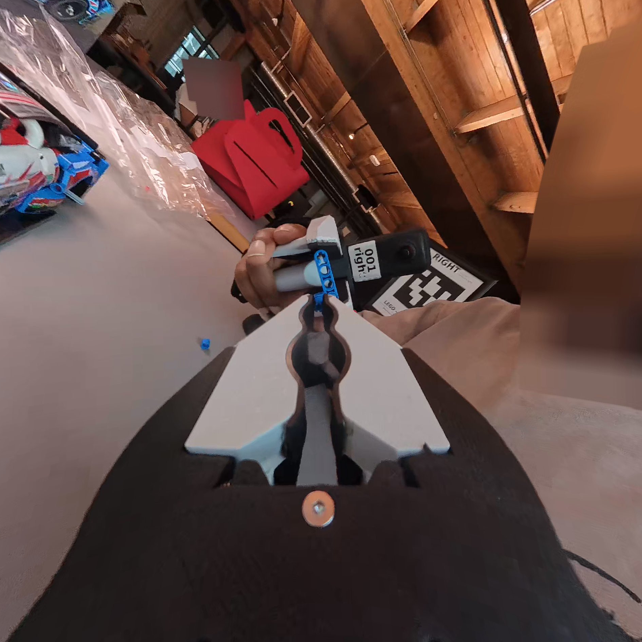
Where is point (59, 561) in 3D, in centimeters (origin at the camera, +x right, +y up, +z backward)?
(-9.5, -8.8, -9.8)

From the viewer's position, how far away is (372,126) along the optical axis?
12.039ft

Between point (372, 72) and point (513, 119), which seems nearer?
point (513, 119)

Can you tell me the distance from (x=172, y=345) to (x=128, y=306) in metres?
0.05

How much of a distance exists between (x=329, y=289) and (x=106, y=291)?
183mm

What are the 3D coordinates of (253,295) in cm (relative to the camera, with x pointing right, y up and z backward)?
(-6.0, 2.3, -24.9)

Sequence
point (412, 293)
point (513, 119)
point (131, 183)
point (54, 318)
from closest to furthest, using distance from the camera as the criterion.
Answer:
1. point (54, 318)
2. point (131, 183)
3. point (412, 293)
4. point (513, 119)

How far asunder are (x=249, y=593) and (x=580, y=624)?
5.0 centimetres

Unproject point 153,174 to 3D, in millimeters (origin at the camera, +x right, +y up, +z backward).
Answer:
(-244, 214, -400)

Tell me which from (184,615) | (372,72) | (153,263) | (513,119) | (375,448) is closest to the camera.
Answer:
(184,615)

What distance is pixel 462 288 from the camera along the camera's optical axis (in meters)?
0.80

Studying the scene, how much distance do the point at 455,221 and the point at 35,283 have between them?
5.06 m

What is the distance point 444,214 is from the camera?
4363 mm

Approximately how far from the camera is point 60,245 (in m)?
0.21

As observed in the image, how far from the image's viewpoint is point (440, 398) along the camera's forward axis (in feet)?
0.25

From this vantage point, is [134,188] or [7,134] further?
[134,188]

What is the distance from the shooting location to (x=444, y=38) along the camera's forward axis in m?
3.11

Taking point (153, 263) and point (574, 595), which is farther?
point (153, 263)

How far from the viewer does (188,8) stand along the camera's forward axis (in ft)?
16.51

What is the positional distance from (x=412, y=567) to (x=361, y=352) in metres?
0.06

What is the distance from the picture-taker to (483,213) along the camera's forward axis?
4116mm

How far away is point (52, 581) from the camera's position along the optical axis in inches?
1.74

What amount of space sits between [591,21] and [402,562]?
3.61 m
